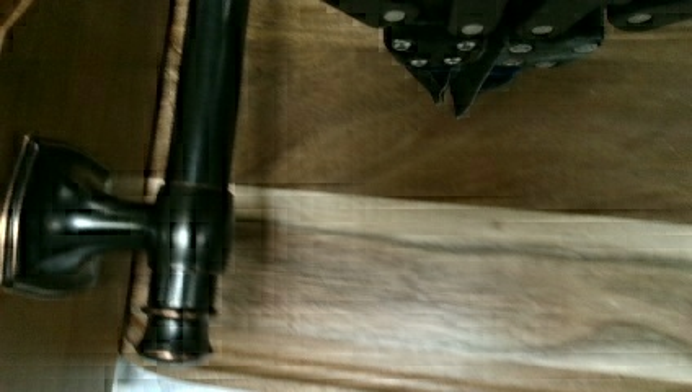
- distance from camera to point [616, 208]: 22 cm
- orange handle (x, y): not in the image
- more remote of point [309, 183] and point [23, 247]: point [309, 183]
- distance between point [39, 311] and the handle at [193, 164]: 7 cm
